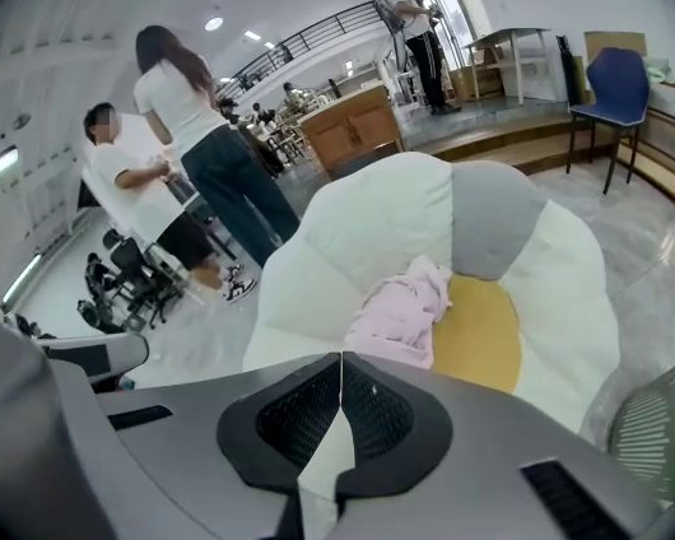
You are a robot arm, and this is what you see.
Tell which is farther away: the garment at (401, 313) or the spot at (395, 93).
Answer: I think the spot at (395, 93).
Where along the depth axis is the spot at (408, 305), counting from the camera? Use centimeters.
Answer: 33.7 cm from the camera.
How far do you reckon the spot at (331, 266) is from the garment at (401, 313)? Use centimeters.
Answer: My estimate is 23.9 cm.
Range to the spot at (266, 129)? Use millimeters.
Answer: It's about 3035 mm away.
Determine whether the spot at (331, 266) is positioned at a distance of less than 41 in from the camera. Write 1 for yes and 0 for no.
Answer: 1
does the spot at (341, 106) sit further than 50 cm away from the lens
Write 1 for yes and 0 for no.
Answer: 1
